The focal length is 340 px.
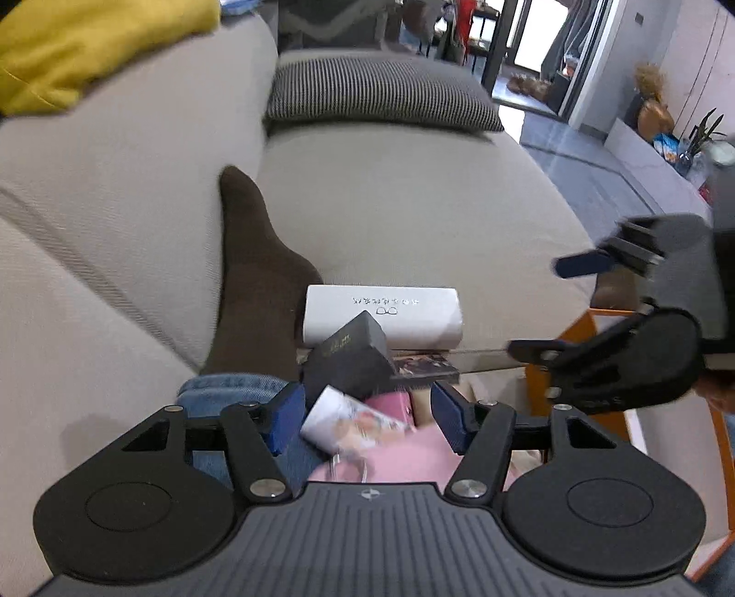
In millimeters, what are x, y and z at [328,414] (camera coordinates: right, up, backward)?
(-32, -76, -250)

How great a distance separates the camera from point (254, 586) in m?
0.037

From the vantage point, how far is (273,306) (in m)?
0.329

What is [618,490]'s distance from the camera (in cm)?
5.0

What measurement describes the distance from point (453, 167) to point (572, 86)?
2552 mm

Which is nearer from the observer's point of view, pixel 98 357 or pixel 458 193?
pixel 98 357

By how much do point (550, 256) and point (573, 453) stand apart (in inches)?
18.37

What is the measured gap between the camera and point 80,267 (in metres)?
0.178

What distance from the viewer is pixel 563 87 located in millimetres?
2059

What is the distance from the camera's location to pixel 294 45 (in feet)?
2.939

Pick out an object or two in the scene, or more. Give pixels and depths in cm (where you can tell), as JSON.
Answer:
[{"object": "dark box", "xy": [351, 363], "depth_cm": 26.0}, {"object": "white box", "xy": [413, 317]}]

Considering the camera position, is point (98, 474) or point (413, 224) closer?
point (98, 474)

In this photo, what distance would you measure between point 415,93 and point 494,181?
23.5 centimetres

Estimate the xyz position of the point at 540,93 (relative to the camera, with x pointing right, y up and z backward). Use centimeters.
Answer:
(149.6, 194.4, -233.3)

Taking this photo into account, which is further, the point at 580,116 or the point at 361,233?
the point at 580,116

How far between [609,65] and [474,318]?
2.794m

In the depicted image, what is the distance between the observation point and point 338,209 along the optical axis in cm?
45.4

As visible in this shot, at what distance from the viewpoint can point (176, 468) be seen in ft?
0.200
